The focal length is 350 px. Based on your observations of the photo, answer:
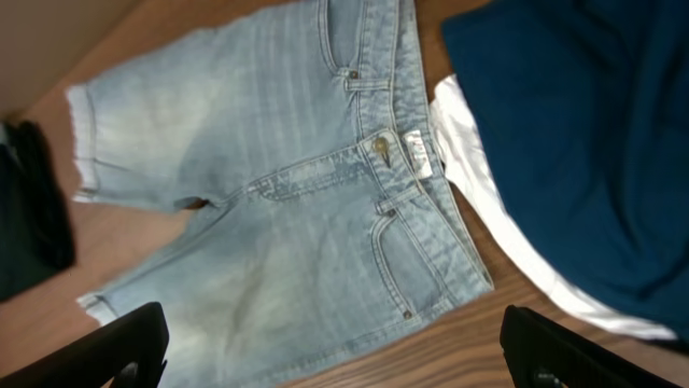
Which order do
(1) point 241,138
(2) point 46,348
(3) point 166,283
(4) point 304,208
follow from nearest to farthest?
(4) point 304,208, (1) point 241,138, (3) point 166,283, (2) point 46,348

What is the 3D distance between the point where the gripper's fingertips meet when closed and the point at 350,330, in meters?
0.33

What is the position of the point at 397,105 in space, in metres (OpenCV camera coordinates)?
(0.063, -0.098, 0.391)

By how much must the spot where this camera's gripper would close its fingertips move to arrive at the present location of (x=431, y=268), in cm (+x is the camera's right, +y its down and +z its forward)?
(9.6, 4.6, 27.6)

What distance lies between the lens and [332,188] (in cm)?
41.3

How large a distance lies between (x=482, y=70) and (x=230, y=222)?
0.35 meters

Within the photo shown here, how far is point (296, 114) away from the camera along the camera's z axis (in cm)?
43.0

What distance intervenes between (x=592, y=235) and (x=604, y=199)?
0.112 feet

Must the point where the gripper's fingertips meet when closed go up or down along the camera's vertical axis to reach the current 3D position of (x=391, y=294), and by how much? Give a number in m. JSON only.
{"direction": "down", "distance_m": 0.077}

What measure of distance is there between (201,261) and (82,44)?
1.269 ft

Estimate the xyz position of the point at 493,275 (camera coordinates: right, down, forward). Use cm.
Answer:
(15.6, 8.4, 35.6)

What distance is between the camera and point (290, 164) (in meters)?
0.43

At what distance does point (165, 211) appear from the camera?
0.49m

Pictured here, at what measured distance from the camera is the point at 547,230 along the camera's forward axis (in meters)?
0.33

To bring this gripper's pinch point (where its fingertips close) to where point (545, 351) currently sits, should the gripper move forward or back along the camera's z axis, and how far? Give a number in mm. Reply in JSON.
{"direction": "back", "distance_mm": 18}

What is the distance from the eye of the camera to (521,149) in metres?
0.34

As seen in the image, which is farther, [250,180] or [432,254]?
[250,180]

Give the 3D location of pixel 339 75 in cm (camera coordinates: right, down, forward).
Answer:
(-0.2, -13.8, 41.4)

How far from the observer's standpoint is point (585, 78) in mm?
324

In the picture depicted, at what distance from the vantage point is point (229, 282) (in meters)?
0.46

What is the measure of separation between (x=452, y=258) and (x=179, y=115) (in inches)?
15.99

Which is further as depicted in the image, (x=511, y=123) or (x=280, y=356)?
(x=280, y=356)

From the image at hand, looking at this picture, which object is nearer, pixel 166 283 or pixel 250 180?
pixel 250 180

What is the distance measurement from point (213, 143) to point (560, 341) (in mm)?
462

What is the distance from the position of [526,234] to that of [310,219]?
23.3 cm

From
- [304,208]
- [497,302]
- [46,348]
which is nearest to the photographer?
[497,302]

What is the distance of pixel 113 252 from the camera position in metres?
0.52
